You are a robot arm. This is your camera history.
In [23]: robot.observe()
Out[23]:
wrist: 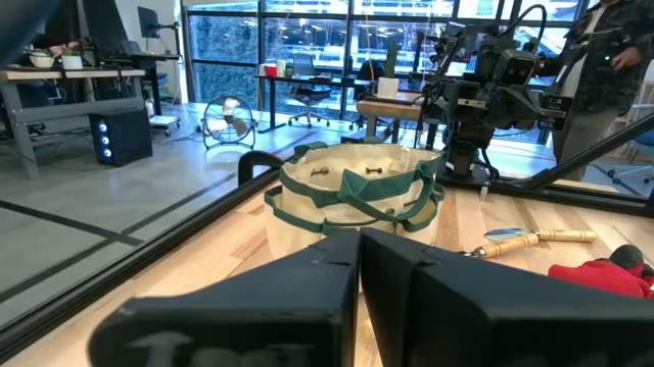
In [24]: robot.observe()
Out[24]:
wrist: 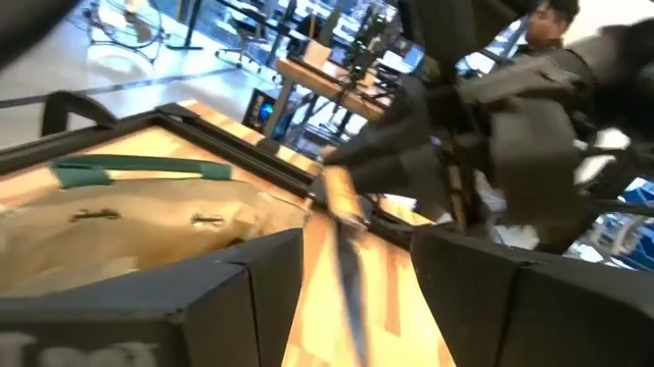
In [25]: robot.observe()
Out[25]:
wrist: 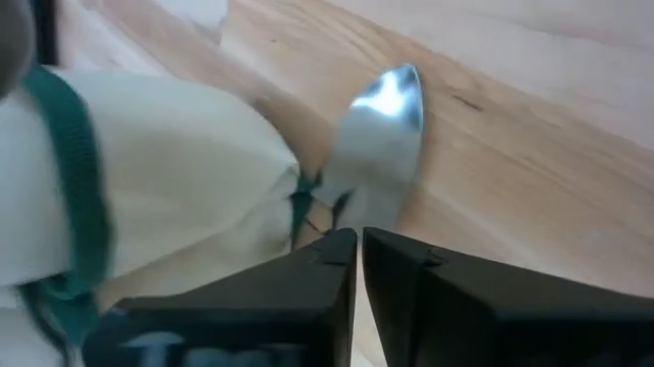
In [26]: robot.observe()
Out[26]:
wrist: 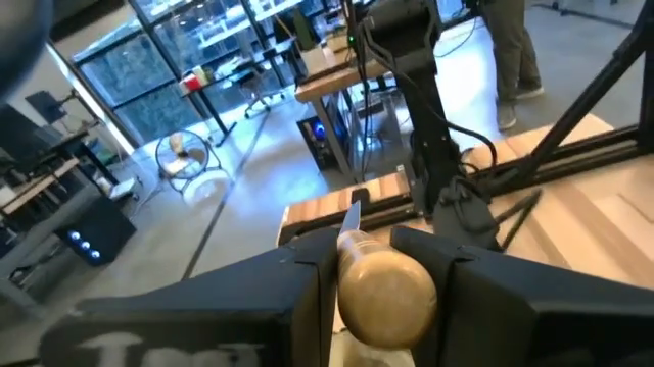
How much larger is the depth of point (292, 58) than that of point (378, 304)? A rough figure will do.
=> 3.8m
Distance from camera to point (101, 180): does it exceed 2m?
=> yes
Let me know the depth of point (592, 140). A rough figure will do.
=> 0.6m
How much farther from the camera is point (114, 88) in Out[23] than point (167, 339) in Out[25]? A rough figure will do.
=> 3.3m
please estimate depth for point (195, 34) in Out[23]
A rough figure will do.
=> 4.9m
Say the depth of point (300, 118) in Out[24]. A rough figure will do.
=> 2.9m
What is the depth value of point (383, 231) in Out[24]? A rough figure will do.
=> 0.6m
